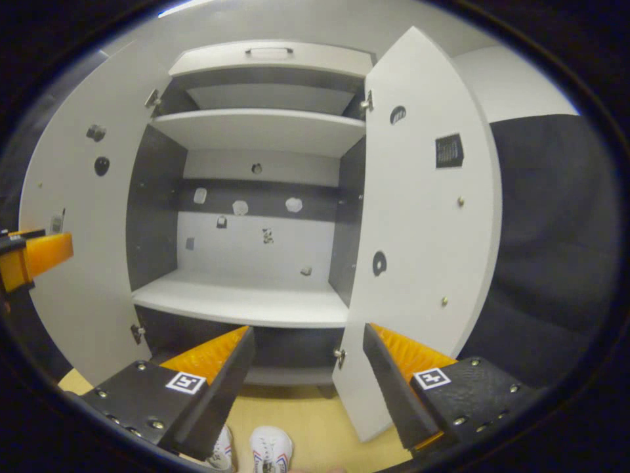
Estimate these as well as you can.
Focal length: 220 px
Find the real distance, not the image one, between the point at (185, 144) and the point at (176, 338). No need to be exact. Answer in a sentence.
The direct distance between the point at (185, 144) and the point at (176, 338) works out to 60 cm.

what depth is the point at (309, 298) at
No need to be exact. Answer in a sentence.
The point at (309, 298) appears at a camera distance of 49 cm.

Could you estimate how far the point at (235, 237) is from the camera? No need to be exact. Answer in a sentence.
The camera sees the point at (235, 237) at a depth of 59 cm.

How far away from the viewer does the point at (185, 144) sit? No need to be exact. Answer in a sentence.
In this image, the depth of the point at (185, 144) is roughly 46 cm.

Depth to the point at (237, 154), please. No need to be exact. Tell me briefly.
The camera depth at the point at (237, 154) is 57 cm.

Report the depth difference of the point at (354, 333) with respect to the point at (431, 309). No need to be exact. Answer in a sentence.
Compared with the point at (431, 309), the point at (354, 333) is farther from the lens by 16 cm.

